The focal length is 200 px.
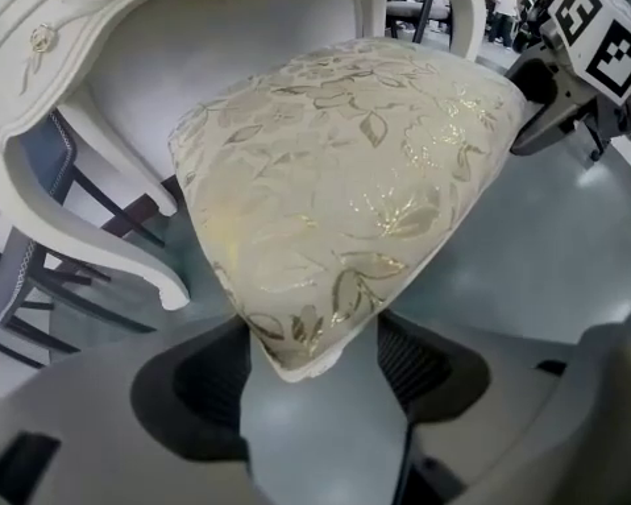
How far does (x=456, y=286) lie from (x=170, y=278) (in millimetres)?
664

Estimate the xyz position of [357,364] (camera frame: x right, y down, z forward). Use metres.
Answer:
(0.085, 0.229, 0.382)

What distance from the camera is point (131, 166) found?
1.344 ft

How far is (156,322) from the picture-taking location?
0.475 metres

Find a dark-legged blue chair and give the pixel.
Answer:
(54,153)

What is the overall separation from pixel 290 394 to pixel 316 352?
1.320 ft

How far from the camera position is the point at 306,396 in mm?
376

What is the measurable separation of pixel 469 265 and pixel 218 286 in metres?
0.620

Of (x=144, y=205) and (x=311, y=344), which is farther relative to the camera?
(x=144, y=205)

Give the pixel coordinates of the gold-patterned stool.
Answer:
(339,173)

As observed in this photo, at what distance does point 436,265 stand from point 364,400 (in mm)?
320

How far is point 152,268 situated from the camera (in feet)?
1.202

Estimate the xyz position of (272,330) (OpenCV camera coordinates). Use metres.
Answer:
(-0.018, 0.032, 0.080)

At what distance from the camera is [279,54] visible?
1.381 feet

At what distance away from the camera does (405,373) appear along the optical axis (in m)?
0.070

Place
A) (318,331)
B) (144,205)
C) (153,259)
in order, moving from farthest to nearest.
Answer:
(144,205)
(153,259)
(318,331)

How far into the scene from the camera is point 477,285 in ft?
1.232

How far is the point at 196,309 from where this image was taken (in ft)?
1.582
